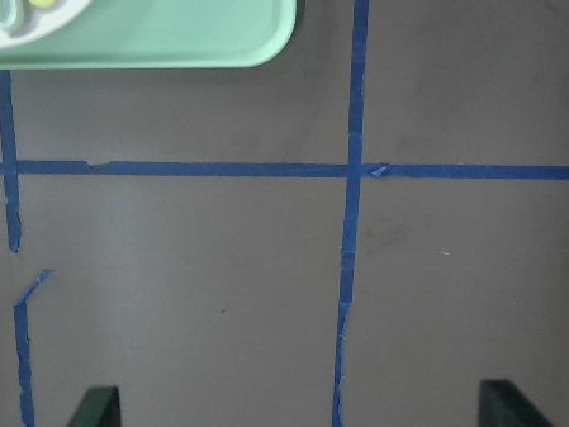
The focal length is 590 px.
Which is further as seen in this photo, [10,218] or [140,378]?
[140,378]

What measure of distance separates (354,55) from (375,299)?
182 mm

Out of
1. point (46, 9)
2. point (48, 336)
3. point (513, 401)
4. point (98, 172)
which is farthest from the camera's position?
point (48, 336)

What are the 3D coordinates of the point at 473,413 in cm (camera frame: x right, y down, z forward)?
(15.0, 15.9, 48.6)

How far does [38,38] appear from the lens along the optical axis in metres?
0.362

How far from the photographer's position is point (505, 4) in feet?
1.306

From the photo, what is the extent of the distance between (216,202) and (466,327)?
216 mm

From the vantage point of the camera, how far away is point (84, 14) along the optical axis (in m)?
0.378

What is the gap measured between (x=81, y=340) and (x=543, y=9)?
40.5 cm

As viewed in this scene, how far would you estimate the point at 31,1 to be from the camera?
36.7 cm

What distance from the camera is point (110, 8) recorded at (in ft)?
1.238

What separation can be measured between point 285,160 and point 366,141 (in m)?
0.059

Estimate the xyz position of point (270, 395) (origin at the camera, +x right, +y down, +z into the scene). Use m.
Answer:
(-0.011, 0.143, 0.468)

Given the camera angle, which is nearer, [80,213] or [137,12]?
[137,12]

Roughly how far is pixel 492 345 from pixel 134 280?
27.8 centimetres

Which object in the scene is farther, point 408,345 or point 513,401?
point 408,345

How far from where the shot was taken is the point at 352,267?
0.443 meters

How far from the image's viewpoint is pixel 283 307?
0.448 meters

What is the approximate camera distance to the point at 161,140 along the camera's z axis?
0.405 m

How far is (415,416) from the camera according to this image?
1.583ft

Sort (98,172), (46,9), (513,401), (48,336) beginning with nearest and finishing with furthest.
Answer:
(513,401), (46,9), (98,172), (48,336)

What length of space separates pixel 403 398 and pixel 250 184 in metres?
0.212

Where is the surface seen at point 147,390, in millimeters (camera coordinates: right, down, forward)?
(-106, 138, 458)
